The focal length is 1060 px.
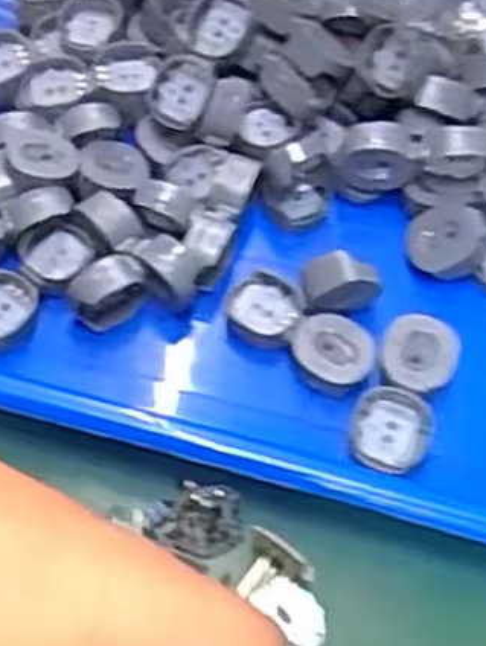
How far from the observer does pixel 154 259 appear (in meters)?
0.38

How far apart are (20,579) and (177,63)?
0.26 meters

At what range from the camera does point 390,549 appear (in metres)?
0.37

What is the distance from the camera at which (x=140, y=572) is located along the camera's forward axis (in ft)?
0.71

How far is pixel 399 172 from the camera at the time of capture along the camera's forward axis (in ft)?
1.37

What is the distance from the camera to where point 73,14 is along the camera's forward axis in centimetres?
43.3

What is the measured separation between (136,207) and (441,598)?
0.563 feet

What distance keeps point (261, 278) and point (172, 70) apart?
0.300 ft

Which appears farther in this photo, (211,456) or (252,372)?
(252,372)

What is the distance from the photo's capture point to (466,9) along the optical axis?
0.39 m

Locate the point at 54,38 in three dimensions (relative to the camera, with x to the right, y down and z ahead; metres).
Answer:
(-0.080, -0.120, 0.433)

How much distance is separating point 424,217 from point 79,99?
0.471 feet

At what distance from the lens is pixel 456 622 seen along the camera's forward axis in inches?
14.24

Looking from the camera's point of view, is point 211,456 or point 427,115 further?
point 427,115

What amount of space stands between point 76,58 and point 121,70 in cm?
1.9

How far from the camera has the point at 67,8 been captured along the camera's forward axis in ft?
1.43

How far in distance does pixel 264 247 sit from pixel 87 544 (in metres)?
0.22

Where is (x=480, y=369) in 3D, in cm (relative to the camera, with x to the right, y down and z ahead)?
(9.1, 1.7, 42.7)

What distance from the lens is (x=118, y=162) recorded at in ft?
1.37

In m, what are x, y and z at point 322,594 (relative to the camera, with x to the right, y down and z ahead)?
(0.025, 0.087, 0.359)
